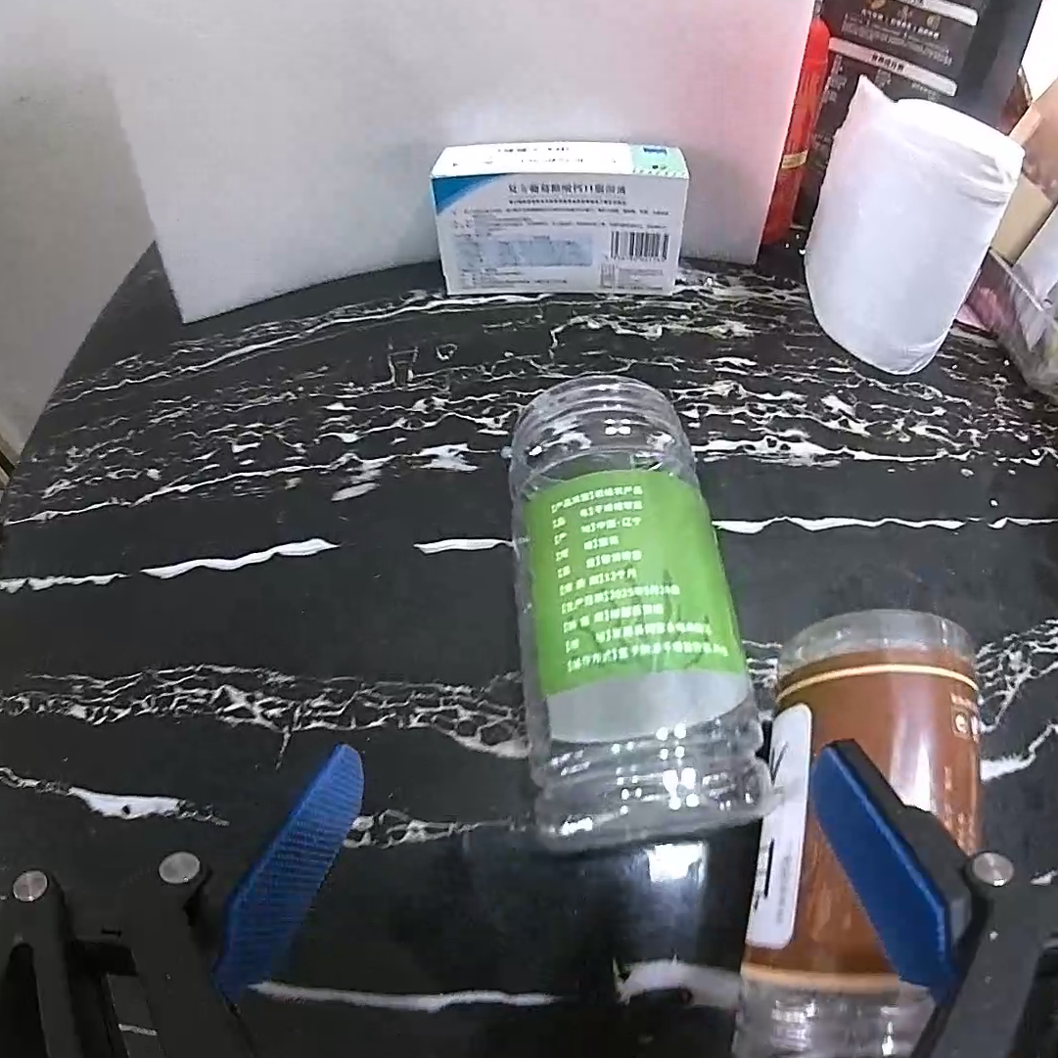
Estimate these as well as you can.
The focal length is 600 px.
The true width of the green label at 629,590 is 0.049 meters.
Measured in 3D, the distance from the green label at 629,590 to the white roll at 918,189 is 0.220 meters.
Comparing the green label at 629,590 with the white roll, the nearer to the camera is the green label.
